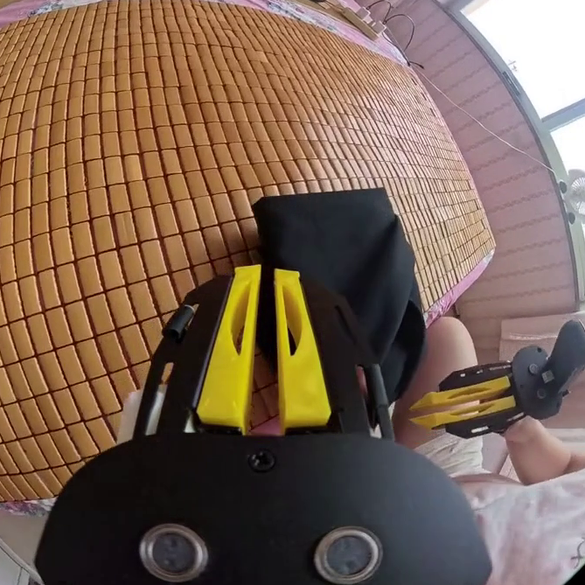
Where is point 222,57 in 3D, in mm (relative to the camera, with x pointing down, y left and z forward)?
(-470, 131, 338)

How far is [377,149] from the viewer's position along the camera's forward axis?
1.725 ft

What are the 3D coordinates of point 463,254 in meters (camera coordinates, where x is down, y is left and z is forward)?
(-0.112, -0.563, 0.696)

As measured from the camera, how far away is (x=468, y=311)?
1.71 m

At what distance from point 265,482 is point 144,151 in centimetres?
38.4

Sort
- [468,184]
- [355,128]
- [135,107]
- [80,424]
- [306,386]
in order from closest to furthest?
1. [306,386]
2. [80,424]
3. [135,107]
4. [355,128]
5. [468,184]

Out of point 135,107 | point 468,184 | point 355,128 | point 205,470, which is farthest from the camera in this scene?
point 468,184

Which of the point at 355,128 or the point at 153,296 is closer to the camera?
the point at 153,296

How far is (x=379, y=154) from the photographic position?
20.72 inches

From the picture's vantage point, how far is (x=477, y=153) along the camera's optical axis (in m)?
1.21

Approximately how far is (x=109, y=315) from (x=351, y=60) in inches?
37.42

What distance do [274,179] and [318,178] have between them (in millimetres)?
89

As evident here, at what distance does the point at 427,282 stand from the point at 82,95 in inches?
30.79

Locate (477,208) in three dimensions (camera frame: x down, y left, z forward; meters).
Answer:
(-0.342, -0.826, 0.876)

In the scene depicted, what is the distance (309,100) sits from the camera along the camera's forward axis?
436 mm

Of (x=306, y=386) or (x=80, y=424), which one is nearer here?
(x=306, y=386)

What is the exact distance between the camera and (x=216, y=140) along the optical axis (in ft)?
1.07

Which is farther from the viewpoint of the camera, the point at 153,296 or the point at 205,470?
the point at 153,296

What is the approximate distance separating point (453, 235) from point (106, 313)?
33.96 inches

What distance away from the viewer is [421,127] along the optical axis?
0.72 metres

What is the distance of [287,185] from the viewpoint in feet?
1.23

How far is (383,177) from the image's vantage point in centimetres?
51.1

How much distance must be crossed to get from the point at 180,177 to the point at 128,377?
26.9 centimetres
